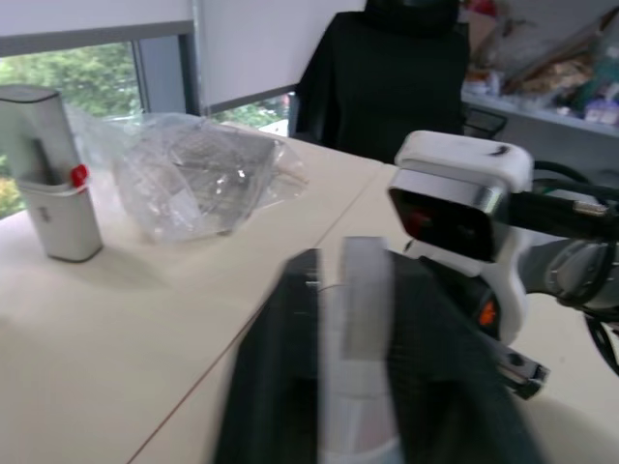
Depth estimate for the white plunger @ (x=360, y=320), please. The camera is 8.1 centimetres from the white plunger @ (x=360, y=320).
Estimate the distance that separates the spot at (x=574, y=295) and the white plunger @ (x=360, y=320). The distance is about 21.6 centimetres.
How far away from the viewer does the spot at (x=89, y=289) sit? The depth is 40.3 centimetres.
